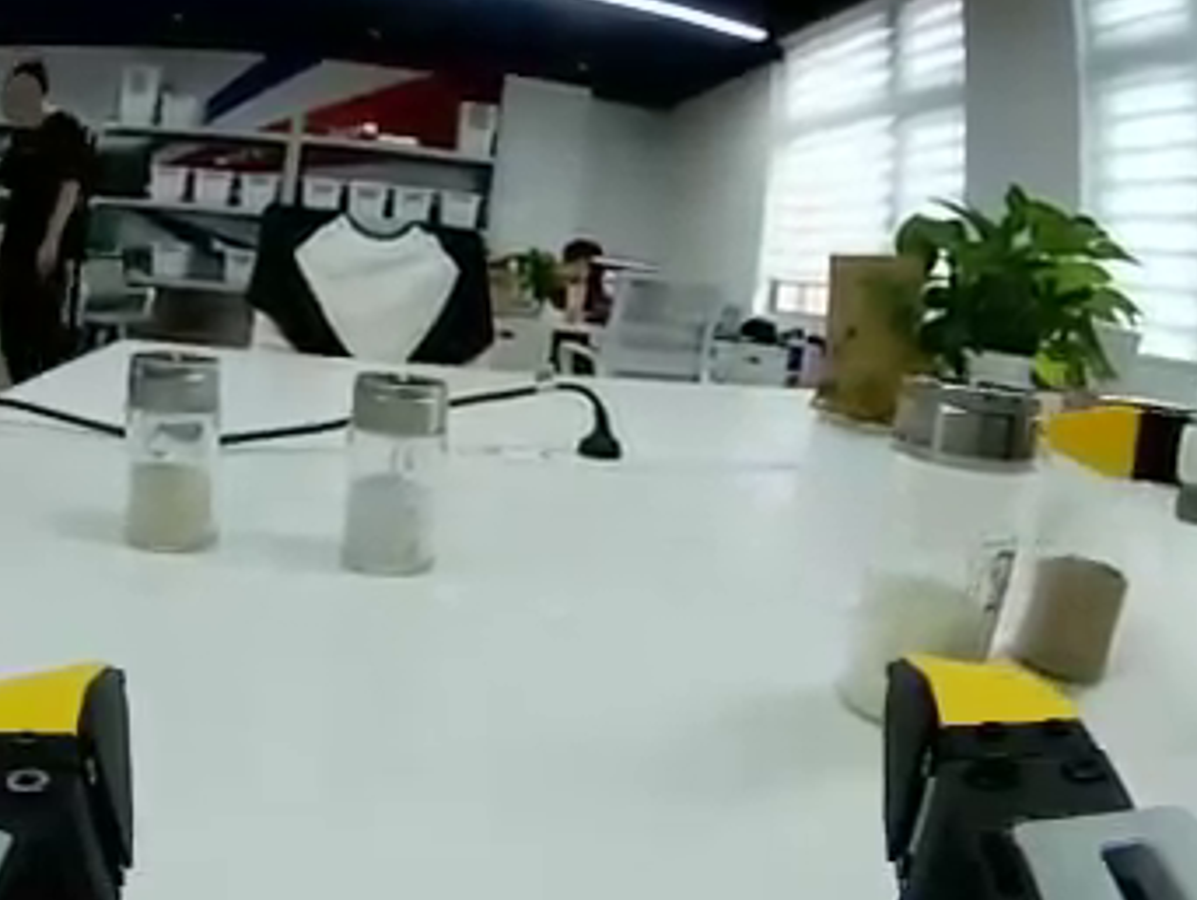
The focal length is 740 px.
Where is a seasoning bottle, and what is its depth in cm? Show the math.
Location: (400, 411)
Edges: (351, 472), (438, 478)
Size in pixels = sqrt((438 - 351)**2 + (478 - 472)**2) = 87 px
Physical size ~ 3.9 cm
Distance from the camera = focal length * physical size / size in pixels = 740 * 3.9 / 87 = 33.2 cm
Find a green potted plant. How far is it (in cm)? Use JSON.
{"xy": [1023, 285], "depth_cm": 76.9}
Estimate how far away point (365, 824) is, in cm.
15.2
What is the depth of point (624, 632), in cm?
28.3
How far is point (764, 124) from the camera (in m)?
4.18
